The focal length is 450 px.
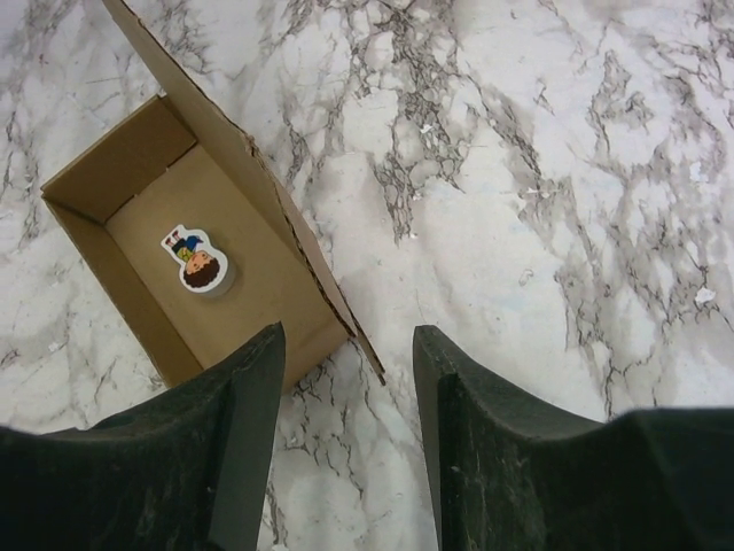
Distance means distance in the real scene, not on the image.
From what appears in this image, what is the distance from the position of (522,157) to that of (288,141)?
0.17 meters

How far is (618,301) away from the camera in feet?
0.88

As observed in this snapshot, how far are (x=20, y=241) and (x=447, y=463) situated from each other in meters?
0.36

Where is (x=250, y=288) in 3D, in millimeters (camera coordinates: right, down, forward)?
(-76, 7, 288)

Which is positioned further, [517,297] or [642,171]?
[642,171]

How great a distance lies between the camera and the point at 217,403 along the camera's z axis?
0.08 metres

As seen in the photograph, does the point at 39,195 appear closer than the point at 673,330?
No

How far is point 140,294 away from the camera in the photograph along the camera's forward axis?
0.28 metres

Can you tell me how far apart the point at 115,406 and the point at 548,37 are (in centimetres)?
40.0

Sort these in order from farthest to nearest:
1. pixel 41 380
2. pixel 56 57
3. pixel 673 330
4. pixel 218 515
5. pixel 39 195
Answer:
pixel 56 57, pixel 39 195, pixel 41 380, pixel 673 330, pixel 218 515

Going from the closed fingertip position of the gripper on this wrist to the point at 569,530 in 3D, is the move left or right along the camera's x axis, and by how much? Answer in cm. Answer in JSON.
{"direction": "right", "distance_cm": 2.6}

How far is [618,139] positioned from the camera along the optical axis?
1.007 feet

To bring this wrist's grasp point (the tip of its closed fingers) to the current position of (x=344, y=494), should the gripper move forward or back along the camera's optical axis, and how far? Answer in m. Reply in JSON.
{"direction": "forward", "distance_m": 0.096}

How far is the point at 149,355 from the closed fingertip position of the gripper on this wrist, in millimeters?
143

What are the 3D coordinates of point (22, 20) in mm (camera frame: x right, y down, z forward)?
(-312, -231, 403)

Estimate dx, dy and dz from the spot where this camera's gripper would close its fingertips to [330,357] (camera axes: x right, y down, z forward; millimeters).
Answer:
(-16, 30, 123)

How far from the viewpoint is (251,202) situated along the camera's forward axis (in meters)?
0.29

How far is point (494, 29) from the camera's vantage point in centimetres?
35.0

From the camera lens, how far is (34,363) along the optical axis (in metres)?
0.29

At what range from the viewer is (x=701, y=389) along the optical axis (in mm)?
248

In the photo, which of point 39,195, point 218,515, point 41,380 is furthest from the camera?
point 39,195

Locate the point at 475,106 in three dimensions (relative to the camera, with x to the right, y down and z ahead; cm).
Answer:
(7.7, -12.4, 32.7)

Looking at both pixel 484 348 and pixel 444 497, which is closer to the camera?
pixel 444 497

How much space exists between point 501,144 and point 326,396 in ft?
0.68

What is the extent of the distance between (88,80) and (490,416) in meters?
0.43

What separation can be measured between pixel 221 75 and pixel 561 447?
387 millimetres

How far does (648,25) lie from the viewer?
33.9 centimetres
